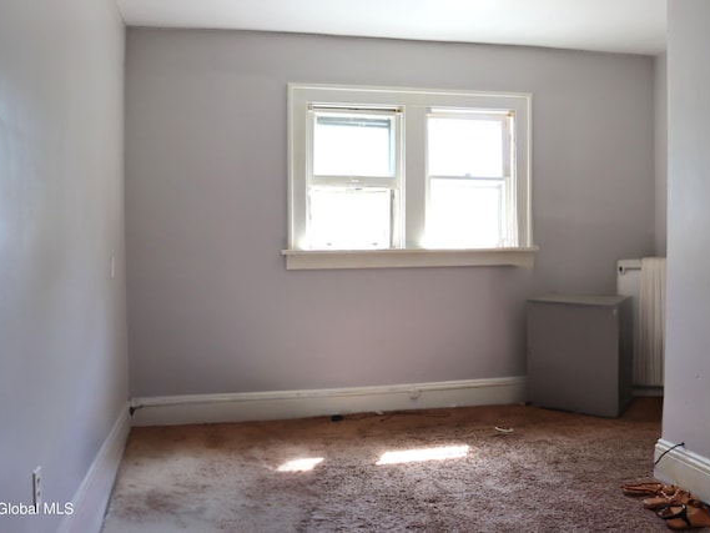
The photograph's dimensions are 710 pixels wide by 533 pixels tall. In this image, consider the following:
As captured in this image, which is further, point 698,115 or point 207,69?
point 207,69

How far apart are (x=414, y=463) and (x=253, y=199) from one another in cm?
180

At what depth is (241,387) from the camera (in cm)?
336

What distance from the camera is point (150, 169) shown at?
323 cm

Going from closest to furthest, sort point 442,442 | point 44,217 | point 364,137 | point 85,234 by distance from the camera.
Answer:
1. point 44,217
2. point 85,234
3. point 442,442
4. point 364,137

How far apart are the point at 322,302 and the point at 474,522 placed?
1688 mm

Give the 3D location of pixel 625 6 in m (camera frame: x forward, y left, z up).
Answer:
(3.06, -1.52, 1.45)

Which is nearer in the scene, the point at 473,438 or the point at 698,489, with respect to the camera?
the point at 698,489

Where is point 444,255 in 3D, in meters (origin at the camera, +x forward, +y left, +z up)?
(3.57, -0.59, 0.07)

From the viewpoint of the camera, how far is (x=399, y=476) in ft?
8.32

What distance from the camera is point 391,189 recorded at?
3.55 meters

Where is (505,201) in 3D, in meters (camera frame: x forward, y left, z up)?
(3.75, -1.04, 0.45)

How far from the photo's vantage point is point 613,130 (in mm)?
3829

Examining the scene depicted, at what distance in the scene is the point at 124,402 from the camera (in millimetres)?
3040

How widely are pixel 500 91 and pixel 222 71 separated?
5.96 ft

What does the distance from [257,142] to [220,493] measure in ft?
6.61

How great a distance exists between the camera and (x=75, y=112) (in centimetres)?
202

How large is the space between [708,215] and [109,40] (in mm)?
2868

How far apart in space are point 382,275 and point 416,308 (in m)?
0.32

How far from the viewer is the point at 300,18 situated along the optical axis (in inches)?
123

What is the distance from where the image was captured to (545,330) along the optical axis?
11.5 feet

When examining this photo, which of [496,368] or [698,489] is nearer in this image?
[698,489]

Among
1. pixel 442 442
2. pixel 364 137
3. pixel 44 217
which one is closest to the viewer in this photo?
pixel 44 217
